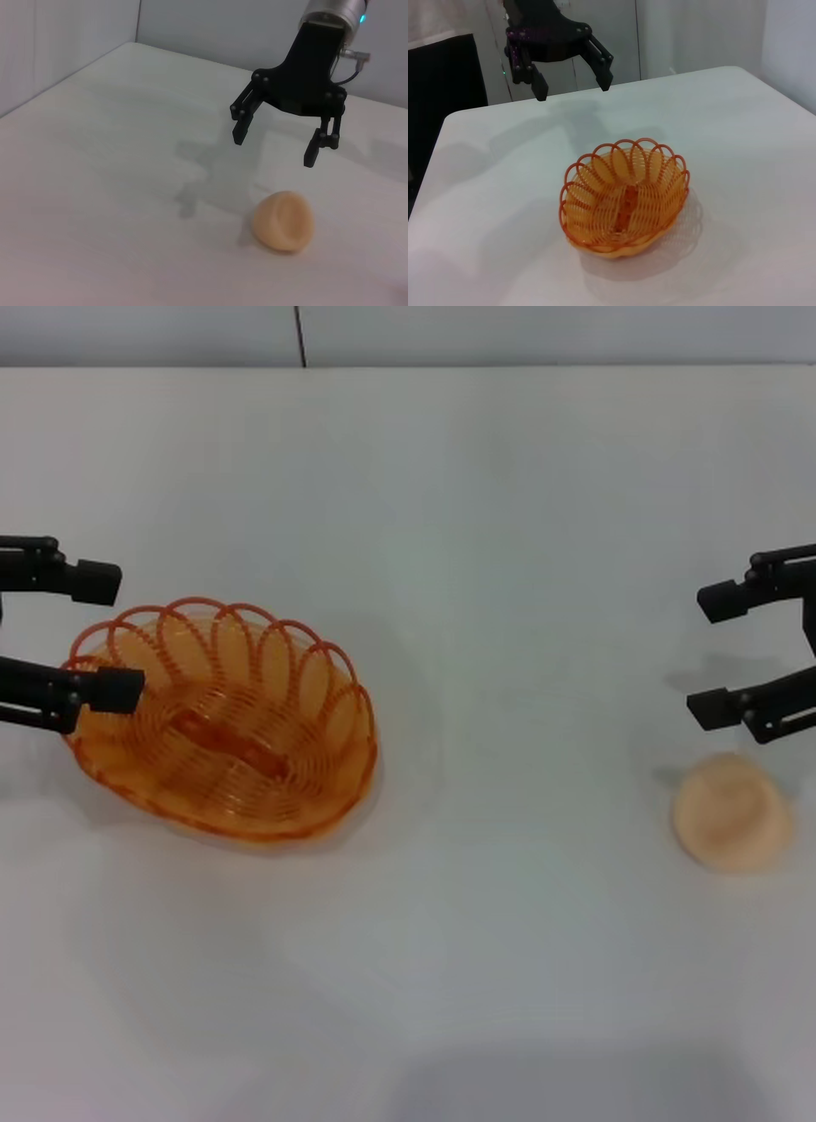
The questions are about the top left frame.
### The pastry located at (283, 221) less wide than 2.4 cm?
no

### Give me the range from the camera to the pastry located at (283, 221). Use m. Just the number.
0.445

